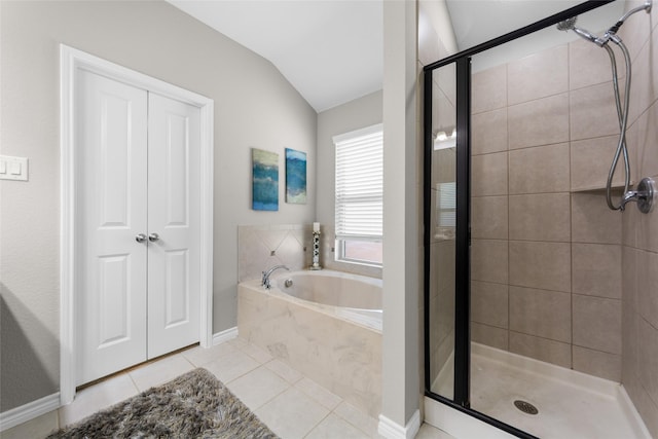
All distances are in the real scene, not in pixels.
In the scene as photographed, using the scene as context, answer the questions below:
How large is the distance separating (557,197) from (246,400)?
232 centimetres

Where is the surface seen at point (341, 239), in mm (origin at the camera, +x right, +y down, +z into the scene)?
(144, 220, 2918)

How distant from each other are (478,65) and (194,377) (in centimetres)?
258

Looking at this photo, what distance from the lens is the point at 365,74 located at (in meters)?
2.50

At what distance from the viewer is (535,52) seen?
70.2 inches

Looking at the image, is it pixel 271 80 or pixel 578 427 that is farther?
pixel 271 80

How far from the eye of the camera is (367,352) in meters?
1.37

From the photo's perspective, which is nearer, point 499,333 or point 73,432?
point 73,432

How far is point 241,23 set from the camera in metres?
2.13

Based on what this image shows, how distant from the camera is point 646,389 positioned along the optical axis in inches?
46.6

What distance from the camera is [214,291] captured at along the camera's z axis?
2.17 m

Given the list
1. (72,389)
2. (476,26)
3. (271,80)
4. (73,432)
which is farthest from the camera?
(271,80)

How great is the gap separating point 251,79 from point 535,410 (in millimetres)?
3143

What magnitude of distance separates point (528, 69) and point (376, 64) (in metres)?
1.18

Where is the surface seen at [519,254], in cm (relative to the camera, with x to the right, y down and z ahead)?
(136, 25, 185)

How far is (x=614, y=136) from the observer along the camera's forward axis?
1515 millimetres

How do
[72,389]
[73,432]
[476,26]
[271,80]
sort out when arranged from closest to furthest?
[73,432] → [72,389] → [476,26] → [271,80]

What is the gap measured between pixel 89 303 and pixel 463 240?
7.30 feet

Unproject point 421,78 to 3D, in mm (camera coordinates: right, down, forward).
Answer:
(470, -720, 1327)

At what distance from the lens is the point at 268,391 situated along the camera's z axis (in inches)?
62.1

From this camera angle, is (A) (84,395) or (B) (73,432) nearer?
(B) (73,432)

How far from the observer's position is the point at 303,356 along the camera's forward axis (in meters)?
1.72

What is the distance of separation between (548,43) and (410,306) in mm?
1924
